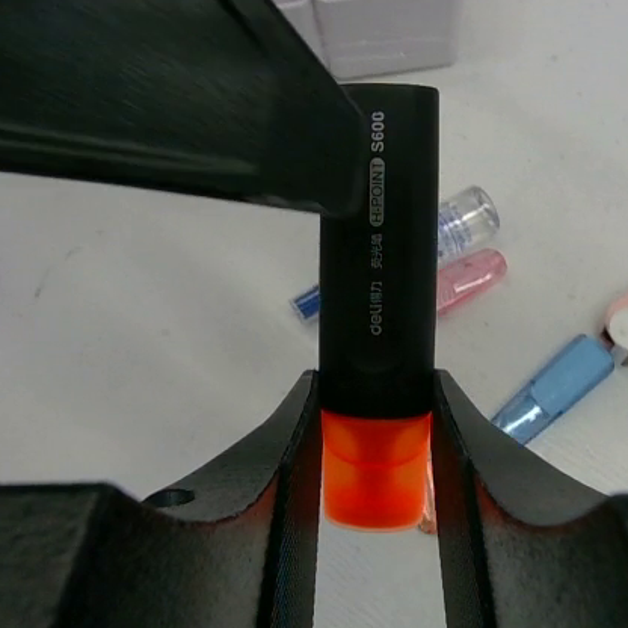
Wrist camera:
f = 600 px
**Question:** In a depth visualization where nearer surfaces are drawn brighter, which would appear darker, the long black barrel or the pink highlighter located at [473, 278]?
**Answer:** the pink highlighter

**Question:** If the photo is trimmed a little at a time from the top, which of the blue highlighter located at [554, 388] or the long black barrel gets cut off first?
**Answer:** the long black barrel

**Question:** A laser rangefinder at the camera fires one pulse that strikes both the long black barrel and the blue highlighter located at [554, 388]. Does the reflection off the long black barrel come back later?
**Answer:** no

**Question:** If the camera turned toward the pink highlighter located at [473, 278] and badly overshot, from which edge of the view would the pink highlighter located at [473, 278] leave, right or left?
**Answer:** left

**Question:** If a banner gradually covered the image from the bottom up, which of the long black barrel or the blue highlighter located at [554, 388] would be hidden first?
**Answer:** the blue highlighter

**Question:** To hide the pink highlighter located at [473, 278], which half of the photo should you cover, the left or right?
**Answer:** right

